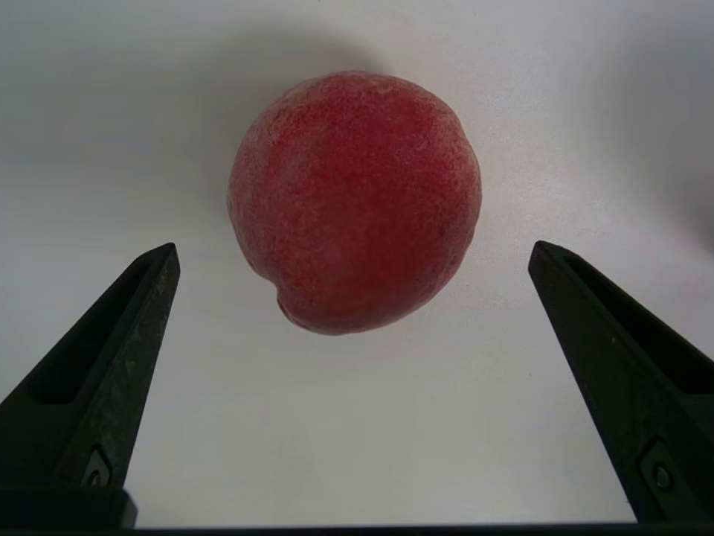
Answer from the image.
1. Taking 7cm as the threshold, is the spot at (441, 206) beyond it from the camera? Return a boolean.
true
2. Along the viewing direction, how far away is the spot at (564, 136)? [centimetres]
17.8cm
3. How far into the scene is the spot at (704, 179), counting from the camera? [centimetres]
18.8cm
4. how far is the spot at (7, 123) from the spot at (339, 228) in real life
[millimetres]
139mm
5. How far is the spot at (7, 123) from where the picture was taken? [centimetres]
15.9cm
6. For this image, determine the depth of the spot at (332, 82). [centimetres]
11.7cm
